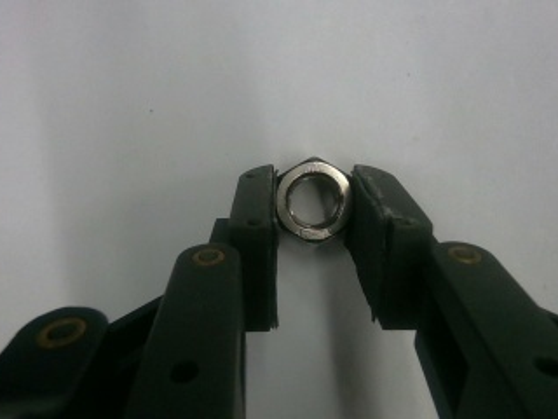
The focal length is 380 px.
the small steel hex nut span across: 1.9 cm.
